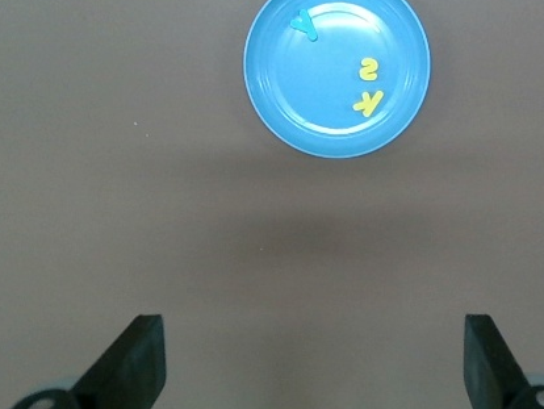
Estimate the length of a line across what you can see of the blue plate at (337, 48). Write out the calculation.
Actual span ≈ 19.5 cm
Edge pixels: (245, 64), (429, 64)
Span in pixels = 429 - 245 = 184 px
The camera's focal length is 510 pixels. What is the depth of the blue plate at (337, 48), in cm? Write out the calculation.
Depth = focal length × actual span / span in pixels = 510 × 19.5 / 184 = 54.0 cm
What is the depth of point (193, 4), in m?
0.545
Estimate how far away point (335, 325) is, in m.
0.616
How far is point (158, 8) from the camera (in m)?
0.545
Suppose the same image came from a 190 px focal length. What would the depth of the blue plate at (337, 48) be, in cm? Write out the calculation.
Depth = focal length × actual span / span in pixels = 190 × 19.5 / 184 = 20.1 cm
